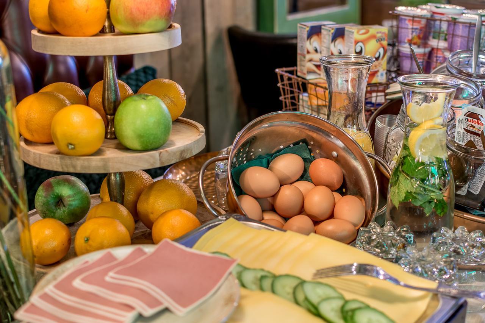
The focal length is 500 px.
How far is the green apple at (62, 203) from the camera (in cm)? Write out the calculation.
Endpoints: (34, 200), (90, 200)
Actual span ≈ 10.4 cm
Span in the image = 90 − 34 = 56 px
Distance = focal length × actual span / span in the image = 500 × 10.4 / 56 = 92.9 cm
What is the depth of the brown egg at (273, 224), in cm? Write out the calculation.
Endpoints: (262, 219), (283, 226)
Actual span ≈ 3.8 cm
Span in the image = √((283 − 262)² + (226 − 219)²) = 22 px
Distance = focal length × actual span / span in the image = 500 × 3.8 / 22 = 86.4 cm
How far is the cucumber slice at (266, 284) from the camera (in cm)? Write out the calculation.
Endpoints: (267, 275), (267, 291)
Actual span ≈ 2.1 cm
Span in the image = 291 − 275 = 16 px
Distance = focal length × actual span / span in the image = 500 × 2.1 / 16 = 65.6 cm
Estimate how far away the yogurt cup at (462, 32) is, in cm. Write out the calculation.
Endpoints: (462, 14), (462, 49)
Actual span ≈ 10.1 cm
Span in the image = 49 − 14 = 35 px
Distance = focal length × actual span / span in the image = 500 × 10.1 / 35 = 144.3 cm
